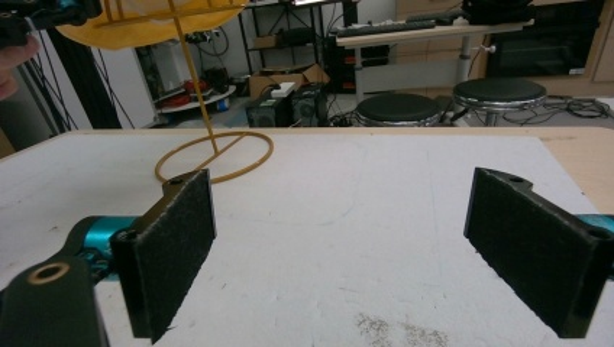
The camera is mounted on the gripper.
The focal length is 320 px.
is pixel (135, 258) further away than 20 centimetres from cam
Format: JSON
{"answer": false}

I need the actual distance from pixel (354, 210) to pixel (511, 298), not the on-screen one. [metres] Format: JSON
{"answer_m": 0.134}

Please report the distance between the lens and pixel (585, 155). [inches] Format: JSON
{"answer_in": 14.1}

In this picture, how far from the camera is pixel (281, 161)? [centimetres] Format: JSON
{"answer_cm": 39.6}

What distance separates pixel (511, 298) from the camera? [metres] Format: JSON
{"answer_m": 0.190}

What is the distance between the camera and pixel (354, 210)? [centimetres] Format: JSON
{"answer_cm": 28.7}

